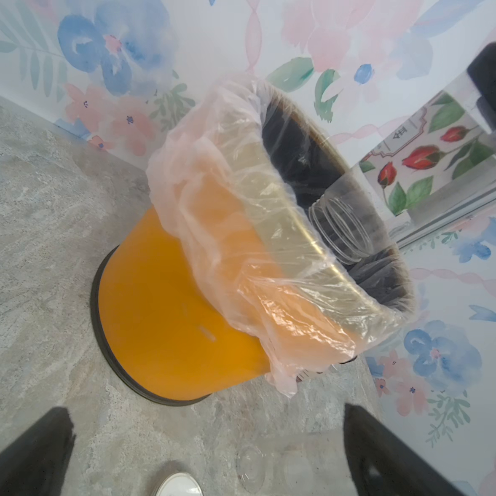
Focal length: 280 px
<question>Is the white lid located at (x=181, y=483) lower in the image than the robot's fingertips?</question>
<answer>Yes.</answer>
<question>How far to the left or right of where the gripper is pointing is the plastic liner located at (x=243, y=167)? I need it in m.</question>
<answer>0.020 m to the right to line up with the plastic liner located at (x=243, y=167).</answer>
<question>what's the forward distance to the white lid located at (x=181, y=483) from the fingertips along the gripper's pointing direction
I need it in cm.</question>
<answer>About 10.4 cm.</answer>
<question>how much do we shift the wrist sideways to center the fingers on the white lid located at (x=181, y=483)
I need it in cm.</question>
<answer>About 2.8 cm to the left, I think.</answer>
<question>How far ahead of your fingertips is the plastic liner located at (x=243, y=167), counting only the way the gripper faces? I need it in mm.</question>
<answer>I'd say 105 mm.</answer>
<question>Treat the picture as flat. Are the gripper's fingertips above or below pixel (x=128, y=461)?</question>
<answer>The gripper's fingertips appear above pixel (x=128, y=461) in the picture.</answer>
